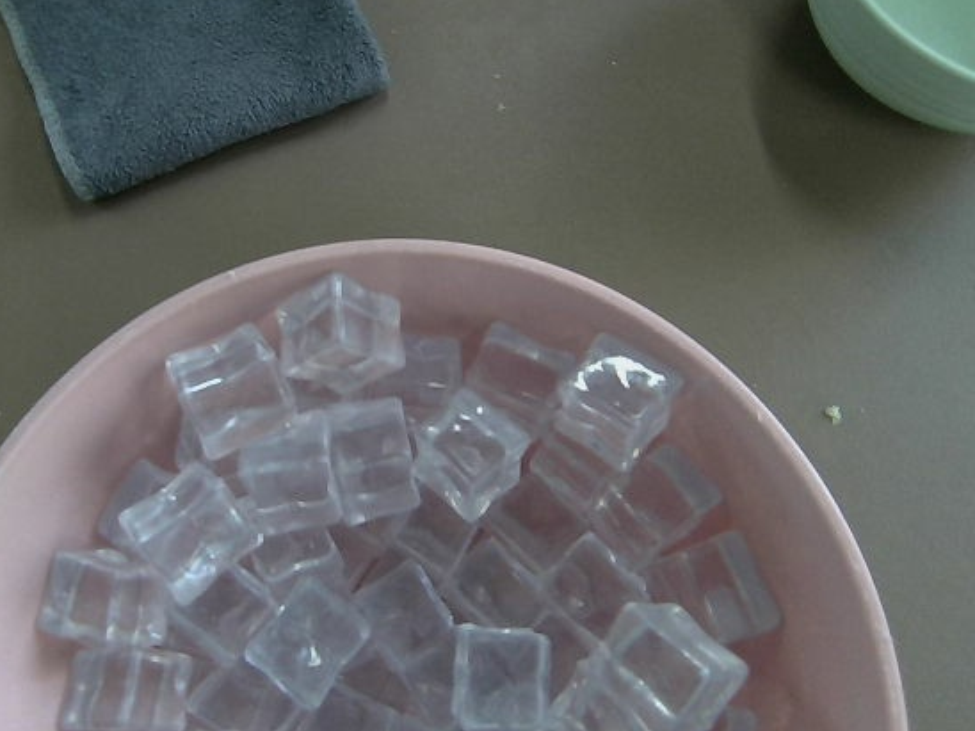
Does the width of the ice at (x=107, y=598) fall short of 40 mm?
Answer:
yes
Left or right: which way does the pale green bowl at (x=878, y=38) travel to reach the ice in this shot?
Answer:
left
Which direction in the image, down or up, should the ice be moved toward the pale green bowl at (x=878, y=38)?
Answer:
up
